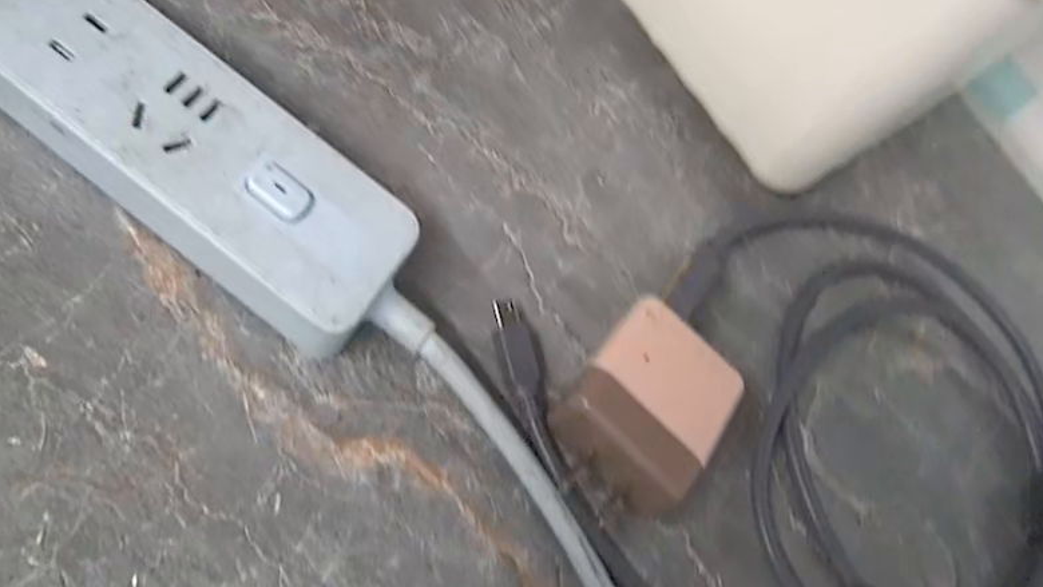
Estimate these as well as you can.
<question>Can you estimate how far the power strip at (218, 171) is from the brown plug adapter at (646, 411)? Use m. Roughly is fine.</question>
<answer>about 0.14m</answer>
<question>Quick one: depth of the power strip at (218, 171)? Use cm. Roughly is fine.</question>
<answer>about 25cm</answer>
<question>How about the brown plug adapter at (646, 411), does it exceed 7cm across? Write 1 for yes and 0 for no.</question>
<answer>0</answer>
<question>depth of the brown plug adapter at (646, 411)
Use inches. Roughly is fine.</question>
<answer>about 10in</answer>
